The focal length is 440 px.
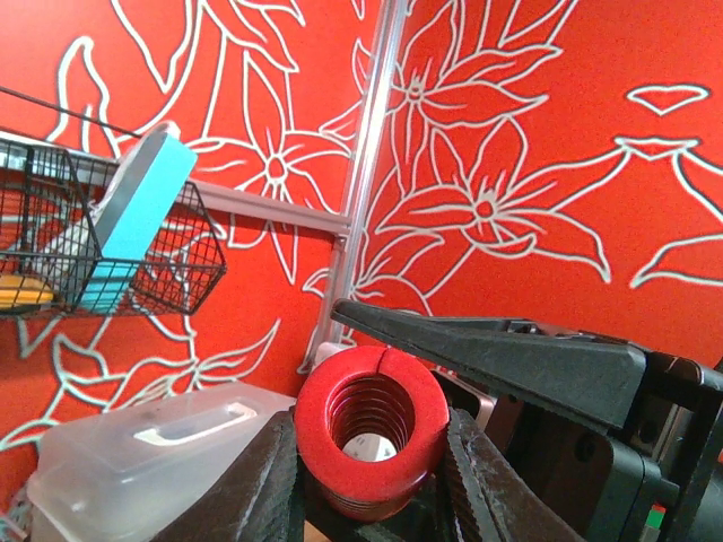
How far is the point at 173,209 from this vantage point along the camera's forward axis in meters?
0.544

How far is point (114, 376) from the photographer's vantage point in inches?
20.89

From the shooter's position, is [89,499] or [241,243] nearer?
[89,499]

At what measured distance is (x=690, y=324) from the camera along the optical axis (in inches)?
21.04

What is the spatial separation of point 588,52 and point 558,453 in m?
0.653

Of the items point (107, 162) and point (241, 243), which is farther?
point (241, 243)

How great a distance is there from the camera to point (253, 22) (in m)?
0.580

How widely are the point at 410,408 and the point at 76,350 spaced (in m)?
0.525

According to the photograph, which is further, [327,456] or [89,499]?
[89,499]

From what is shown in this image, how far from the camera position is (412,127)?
2.498 ft

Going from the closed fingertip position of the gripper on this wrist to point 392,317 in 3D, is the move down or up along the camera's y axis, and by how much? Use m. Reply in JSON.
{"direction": "up", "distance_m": 0.023}

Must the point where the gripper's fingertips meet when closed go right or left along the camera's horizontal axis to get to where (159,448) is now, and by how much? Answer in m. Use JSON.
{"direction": "left", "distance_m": 0.199}

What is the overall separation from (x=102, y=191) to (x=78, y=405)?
249 millimetres

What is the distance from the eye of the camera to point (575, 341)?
10.7cm

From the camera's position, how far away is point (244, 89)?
23.34 inches

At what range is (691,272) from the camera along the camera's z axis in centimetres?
53.5

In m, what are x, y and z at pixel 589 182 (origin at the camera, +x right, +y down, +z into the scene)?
(0.303, -0.130, 0.603)

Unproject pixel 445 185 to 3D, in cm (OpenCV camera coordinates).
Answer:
(12.5, -14.9, 72.2)

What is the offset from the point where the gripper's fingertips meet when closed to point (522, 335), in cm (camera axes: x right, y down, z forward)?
(3.9, -1.8, 1.7)

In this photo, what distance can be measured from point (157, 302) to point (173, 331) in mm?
138

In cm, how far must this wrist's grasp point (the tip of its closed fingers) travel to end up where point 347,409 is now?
1.0

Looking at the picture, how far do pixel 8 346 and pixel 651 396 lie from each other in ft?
1.781

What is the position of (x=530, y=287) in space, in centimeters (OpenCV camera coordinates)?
(23.5, 1.6, 64.3)

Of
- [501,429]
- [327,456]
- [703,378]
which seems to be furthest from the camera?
[501,429]

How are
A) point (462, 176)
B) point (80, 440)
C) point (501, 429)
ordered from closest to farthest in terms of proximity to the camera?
point (501, 429) < point (80, 440) < point (462, 176)

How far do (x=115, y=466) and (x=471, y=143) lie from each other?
0.626m

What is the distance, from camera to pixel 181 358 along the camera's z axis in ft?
1.971
